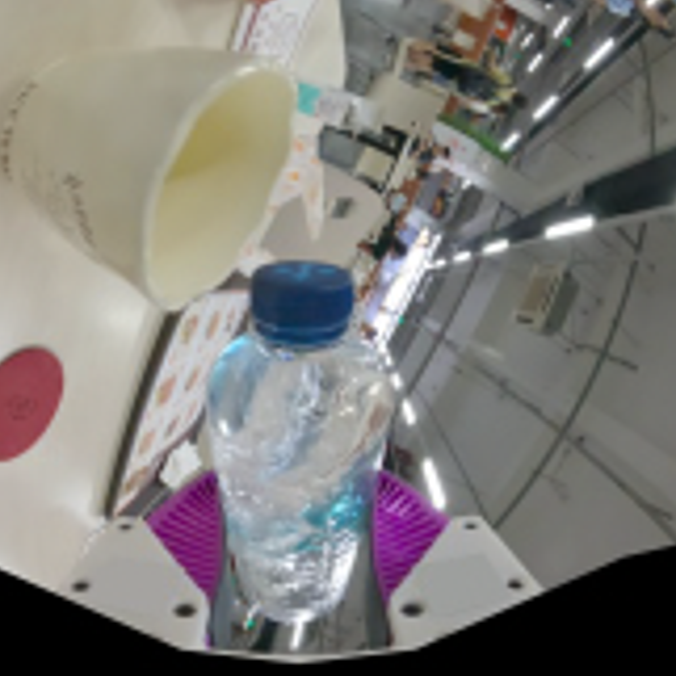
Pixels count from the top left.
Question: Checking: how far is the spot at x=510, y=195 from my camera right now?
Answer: 607.6 cm.

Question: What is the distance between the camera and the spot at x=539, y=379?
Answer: 422.9 cm.

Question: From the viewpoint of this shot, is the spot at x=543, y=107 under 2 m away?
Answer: Nope.

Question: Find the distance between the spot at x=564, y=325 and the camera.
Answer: 409.1 cm.

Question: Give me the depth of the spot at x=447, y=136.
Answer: 590.3 cm.

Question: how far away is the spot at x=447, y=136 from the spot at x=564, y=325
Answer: 409.7 cm.

